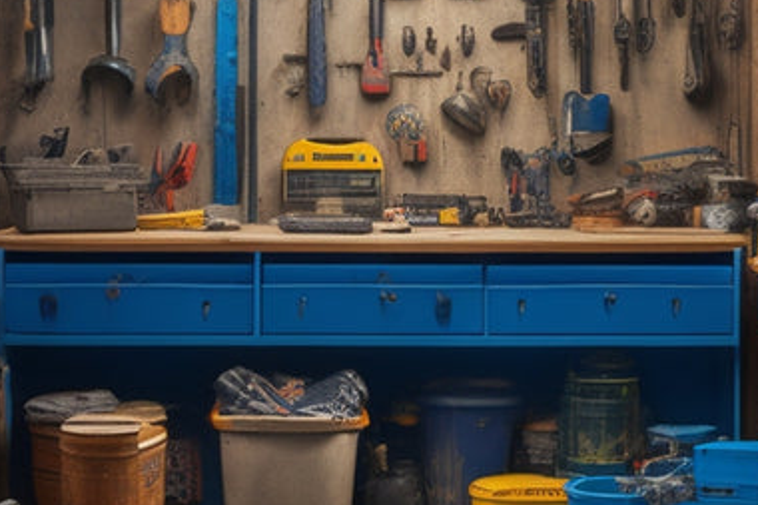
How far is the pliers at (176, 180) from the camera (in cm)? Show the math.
Opposite edges: (181, 141), (168, 211)
Real size across the line of sight ≈ 26.7 cm
Size in the image = sqrt((181 - 168)^2 + (211 - 141)^2) = 71 px
Focal length ≈ 1540 px
Distance from the camera = focal length * real size / size in the image = 1540 * 26.7 / 71 = 579.1 cm
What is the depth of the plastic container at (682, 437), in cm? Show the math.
Opposite edges: (646, 437), (718, 437)
Real size across the line of sight ≈ 23.5 cm
Size in the image = 718 - 646 = 72 px
Distance from the camera = focal length * real size / size in the image = 1540 * 23.5 / 72 = 502.6 cm
